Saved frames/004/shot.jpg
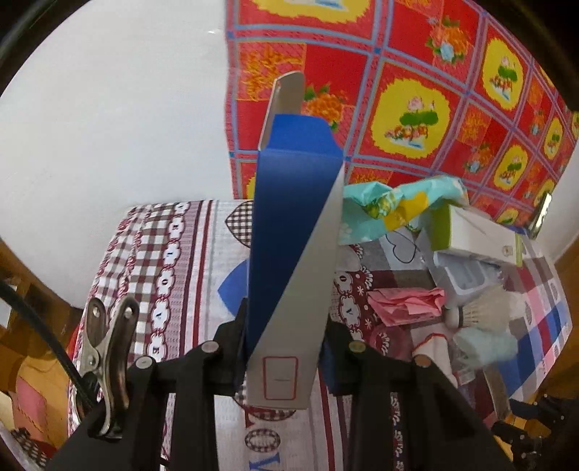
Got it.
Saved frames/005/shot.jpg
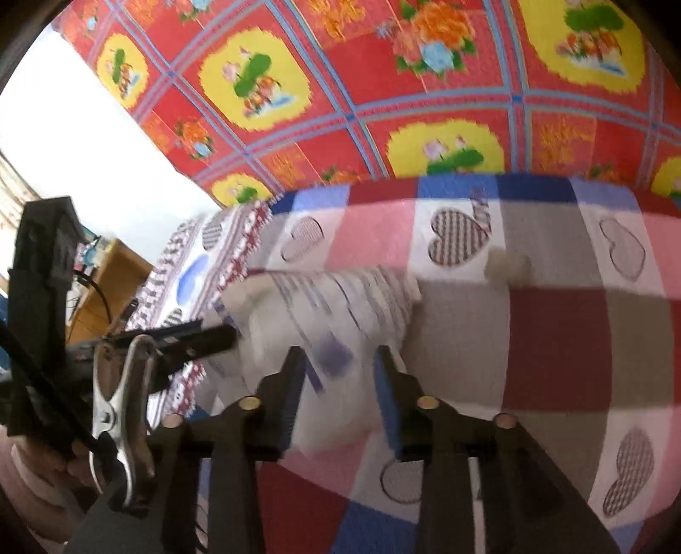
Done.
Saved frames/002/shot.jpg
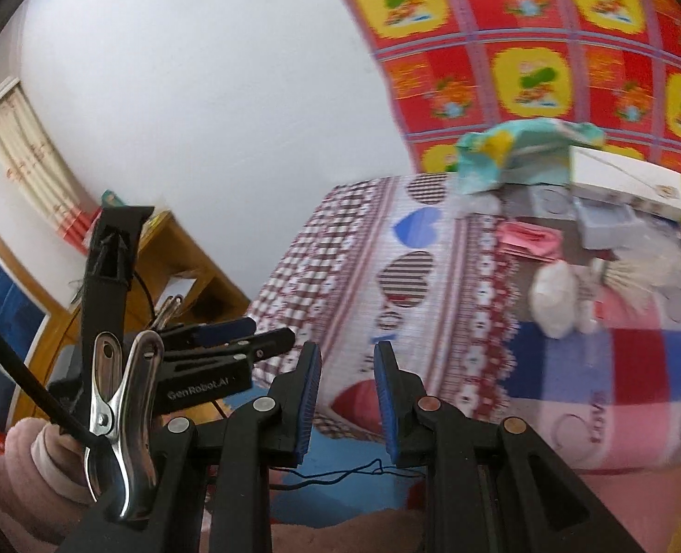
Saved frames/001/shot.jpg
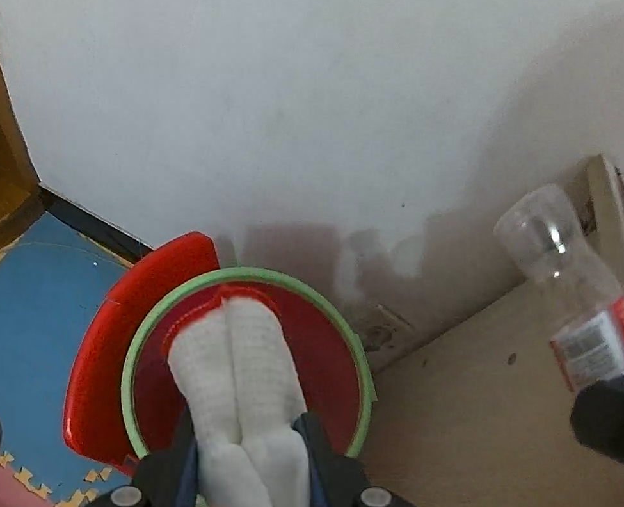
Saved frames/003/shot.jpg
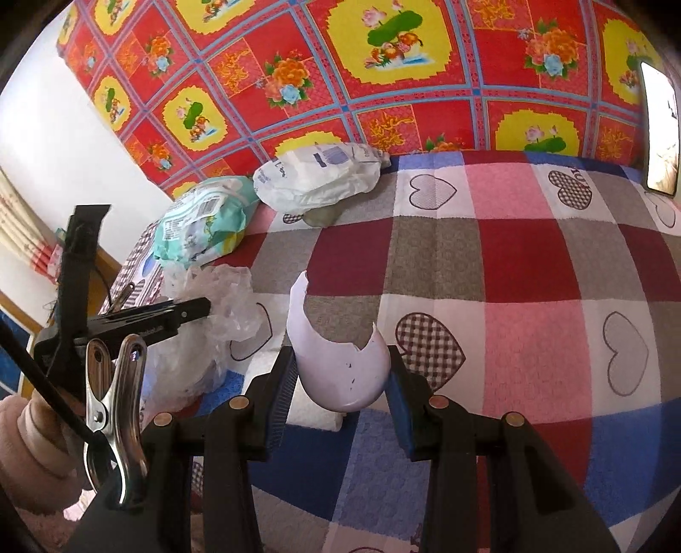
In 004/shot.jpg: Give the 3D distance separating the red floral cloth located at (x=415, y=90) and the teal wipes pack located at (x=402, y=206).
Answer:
roughly 16.1cm
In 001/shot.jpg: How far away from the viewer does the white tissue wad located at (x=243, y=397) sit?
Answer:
roughly 10.6cm
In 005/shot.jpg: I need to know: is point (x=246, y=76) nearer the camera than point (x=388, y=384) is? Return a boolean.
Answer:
false
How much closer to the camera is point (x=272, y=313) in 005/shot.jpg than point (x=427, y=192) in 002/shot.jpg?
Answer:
27.0cm
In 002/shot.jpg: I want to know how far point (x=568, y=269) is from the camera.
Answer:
roughly 21.6cm
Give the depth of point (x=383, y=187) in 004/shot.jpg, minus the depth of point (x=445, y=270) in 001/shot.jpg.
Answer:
-33.4cm
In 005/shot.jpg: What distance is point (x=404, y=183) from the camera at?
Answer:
roughly 23.8cm
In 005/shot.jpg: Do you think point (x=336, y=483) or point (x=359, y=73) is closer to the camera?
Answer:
point (x=336, y=483)
